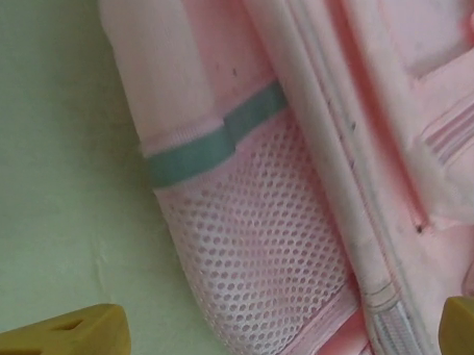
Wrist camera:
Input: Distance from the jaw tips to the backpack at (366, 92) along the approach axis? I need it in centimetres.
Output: Approximately 6.7 centimetres
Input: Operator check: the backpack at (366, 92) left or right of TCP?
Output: Right
